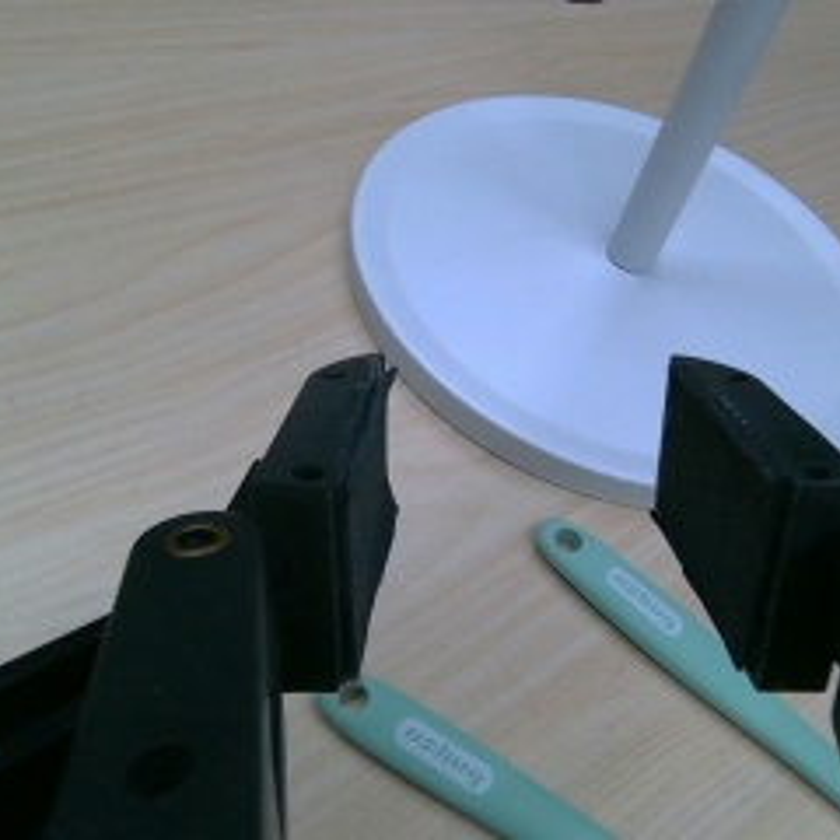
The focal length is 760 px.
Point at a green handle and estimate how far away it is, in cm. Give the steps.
Location: (400, 733)
Endpoints: (445, 798), (478, 745)
Span in the image = √((478 − 445)² + (798 − 745)²) = 62 px
Actual span ≈ 1.3 cm
Depth = focal length × actual span ÷ span in the image = 760 × 1.3 ÷ 62 = 15.9 cm
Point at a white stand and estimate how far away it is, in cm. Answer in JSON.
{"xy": [530, 334], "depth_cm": 25.3}
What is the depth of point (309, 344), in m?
0.243
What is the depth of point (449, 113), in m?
0.319
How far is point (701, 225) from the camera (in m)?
0.312
